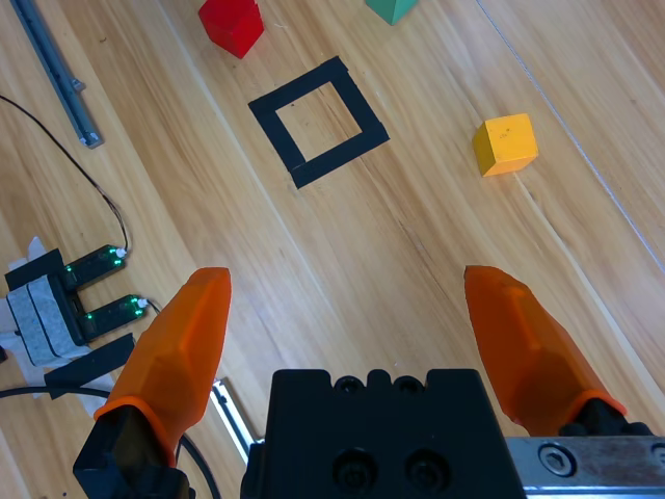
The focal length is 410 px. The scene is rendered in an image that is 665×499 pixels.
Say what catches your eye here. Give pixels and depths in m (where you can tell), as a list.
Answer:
- yellow cube (505, 143): 0.353 m
- green cube (392, 8)
- black tape square (317, 120): 0.399 m
- red cube (232, 23): 0.370 m

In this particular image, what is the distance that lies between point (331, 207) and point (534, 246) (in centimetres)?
19.4

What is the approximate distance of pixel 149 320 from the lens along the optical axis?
0.37 m

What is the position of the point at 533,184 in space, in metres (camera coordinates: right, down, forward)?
(0.192, -0.070, 0.387)

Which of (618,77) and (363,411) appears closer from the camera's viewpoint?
(363,411)

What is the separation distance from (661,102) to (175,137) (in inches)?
18.82

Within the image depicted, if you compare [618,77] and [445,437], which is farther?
[618,77]

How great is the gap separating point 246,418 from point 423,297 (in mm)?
194

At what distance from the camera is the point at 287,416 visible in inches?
2.84

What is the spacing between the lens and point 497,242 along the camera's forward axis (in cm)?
38.1

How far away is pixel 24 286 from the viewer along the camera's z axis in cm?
36.3

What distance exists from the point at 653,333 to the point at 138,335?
472 mm

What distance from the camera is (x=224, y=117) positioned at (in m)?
0.40

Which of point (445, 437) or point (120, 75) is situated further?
point (120, 75)

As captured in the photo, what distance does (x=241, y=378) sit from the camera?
1.211ft

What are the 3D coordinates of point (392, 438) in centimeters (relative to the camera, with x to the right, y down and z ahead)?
(1.0, 3.0, 6.8)

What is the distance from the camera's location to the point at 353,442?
0.223 ft

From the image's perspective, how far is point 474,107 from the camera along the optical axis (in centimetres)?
39.8
